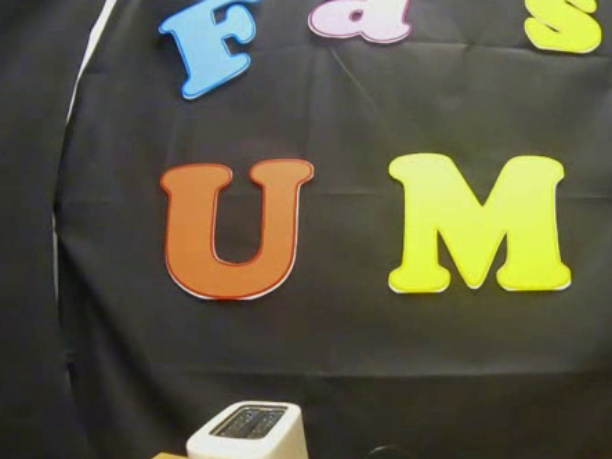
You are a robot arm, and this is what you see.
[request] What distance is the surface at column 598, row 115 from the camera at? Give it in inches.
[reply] 30.2 inches.
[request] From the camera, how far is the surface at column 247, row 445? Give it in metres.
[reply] 0.494 metres.
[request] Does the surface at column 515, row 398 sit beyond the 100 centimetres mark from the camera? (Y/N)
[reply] N.
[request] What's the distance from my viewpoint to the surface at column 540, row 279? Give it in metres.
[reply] 0.717 metres.
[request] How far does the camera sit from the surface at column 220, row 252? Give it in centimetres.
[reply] 87.6 centimetres.
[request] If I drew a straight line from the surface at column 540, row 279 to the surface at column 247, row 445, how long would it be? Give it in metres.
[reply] 0.595 metres.
